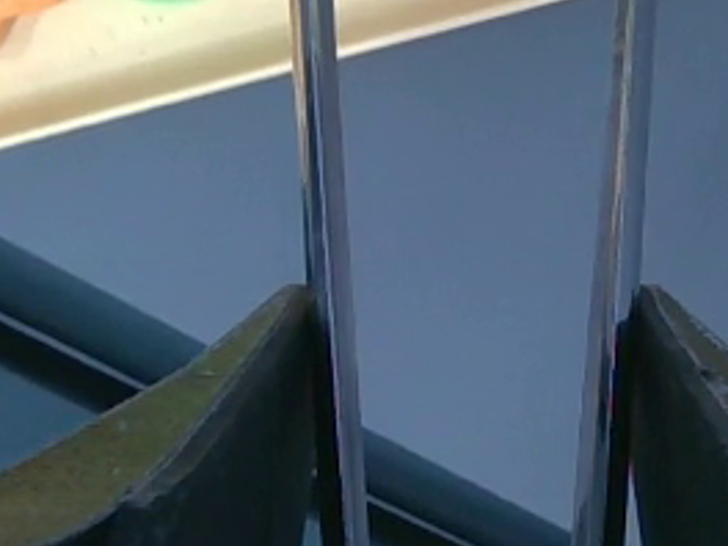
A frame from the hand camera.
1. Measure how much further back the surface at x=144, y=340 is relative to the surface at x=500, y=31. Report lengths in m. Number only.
0.062
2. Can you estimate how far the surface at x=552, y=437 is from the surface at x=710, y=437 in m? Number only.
0.219
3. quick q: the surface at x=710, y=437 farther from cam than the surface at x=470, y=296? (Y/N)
N
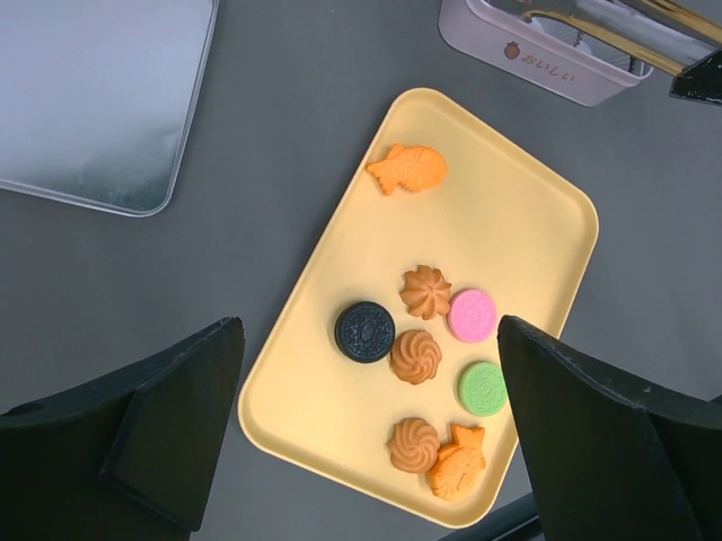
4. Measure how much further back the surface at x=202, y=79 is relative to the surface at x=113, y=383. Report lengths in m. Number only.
0.222
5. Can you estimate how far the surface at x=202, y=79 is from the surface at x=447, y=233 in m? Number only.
0.218
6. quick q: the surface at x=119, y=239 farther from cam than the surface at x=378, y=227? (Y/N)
N
